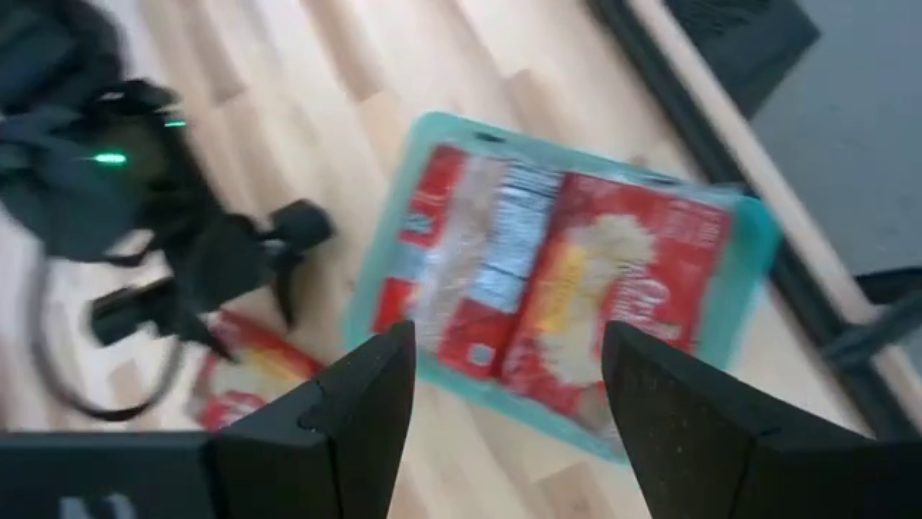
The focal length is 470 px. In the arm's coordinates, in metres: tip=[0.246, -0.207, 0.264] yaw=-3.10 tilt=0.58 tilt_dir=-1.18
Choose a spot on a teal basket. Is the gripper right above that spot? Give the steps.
Teal basket: pixel (749, 229)
Going straight down, the gripper lands at: (555, 346)
Error right in the picture ~ 0.130 m
Error up in the picture ~ 0.075 m
Picture right, in the arm's axes = (cos(yaw), sin(yaw)) = (cos(-3.10), sin(-3.10)) = (-0.999, -0.042)
Picture up, in the arm's axes = (-sin(yaw), cos(yaw)) = (0.042, -0.999)
Move = error right * picture right + error up * picture up = 0.130 * (-0.999, -0.042) + 0.075 * (0.042, -0.999) = (-0.127, -0.080) m
Target = tip + move = (0.246, -0.207) + (-0.127, -0.080) = (0.119, -0.287) m
Length of the move = sqrt((-0.127)**2 + (-0.080)**2) = 0.150 m
Lined up (within 0.02 m)? 0.150 >= 0.02, so no
